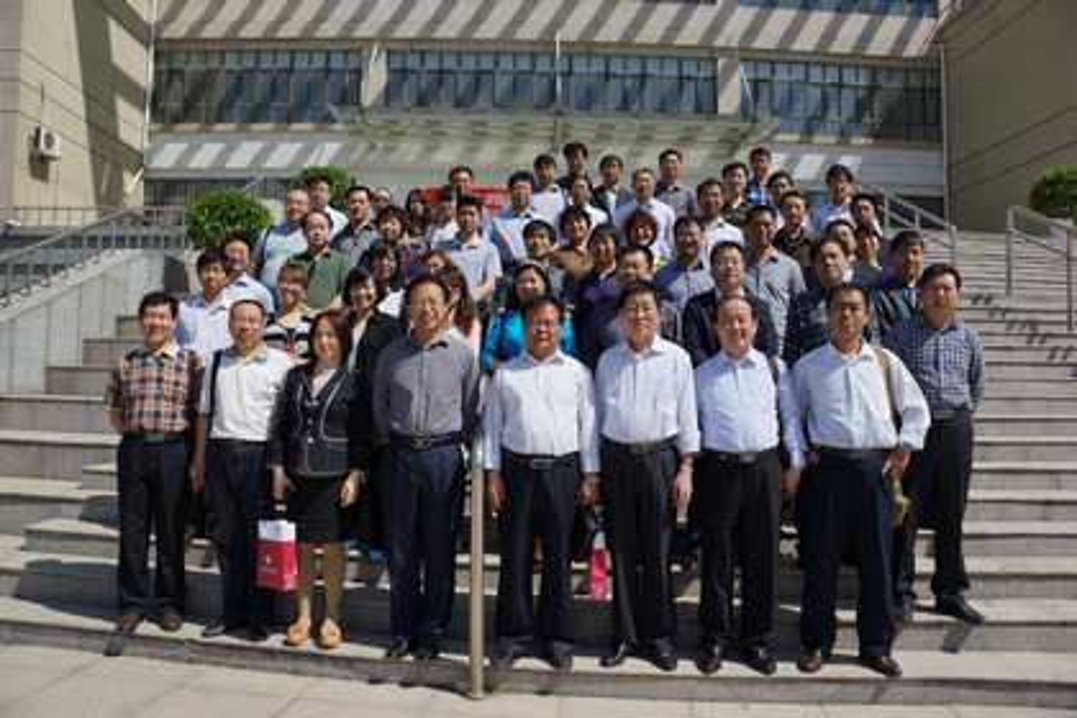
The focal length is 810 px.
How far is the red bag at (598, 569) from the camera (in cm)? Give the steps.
Edges: (599, 530), (599, 600)
Real span ≈ 33.1 cm
Span in the image = 600 - 530 = 70 px
Distance from the camera = focal length * real span / span in the image = 810 * 33.1 / 70 = 383.0 cm
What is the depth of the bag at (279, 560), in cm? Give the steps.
Edges: (276, 518), (276, 591)
Real span ≈ 35.3 cm
Span in the image = 591 - 518 = 73 px
Distance from the camera = focal length * real span / span in the image = 810 * 35.3 / 73 = 391.7 cm
